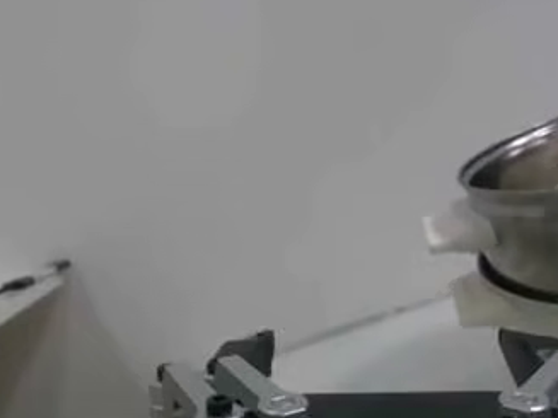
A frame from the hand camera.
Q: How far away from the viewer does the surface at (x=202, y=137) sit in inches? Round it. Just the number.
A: 29
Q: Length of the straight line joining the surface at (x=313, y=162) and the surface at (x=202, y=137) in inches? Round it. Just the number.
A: 6
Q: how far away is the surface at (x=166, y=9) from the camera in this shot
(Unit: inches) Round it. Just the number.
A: 28
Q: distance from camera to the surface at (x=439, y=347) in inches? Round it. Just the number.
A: 25
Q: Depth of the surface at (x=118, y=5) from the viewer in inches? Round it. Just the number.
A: 28
